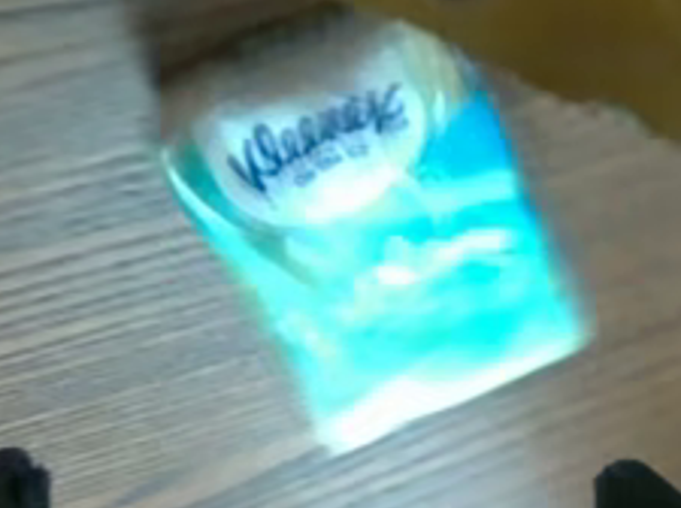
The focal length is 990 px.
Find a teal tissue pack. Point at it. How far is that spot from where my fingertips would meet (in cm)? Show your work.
Where the fingertips would meet: at (343, 507), depth ≈ 9.5 cm
Teal tissue pack: at (343, 176), depth ≈ 15.2 cm
Ahead = object depth - fingertip depth = 15.2 - 9.5 = 5.7 cm
Right of the fingertips ≈ 0.0 cm
Down from the fingertips ≈ -3.0 cm
Total distance = √(ahead² + right² + down²) = √(5.7² + 0.0² + (-3.0)²) = 6.4 cm
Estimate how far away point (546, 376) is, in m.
0.241
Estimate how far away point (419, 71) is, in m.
0.151
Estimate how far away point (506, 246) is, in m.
0.174
